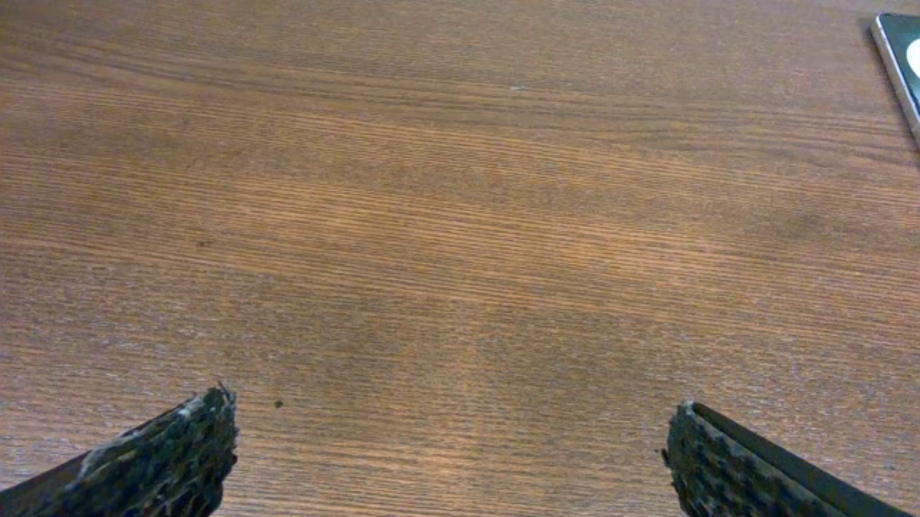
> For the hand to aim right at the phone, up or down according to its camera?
Up
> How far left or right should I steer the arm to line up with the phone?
Right 0.279 m
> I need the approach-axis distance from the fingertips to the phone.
0.262 m
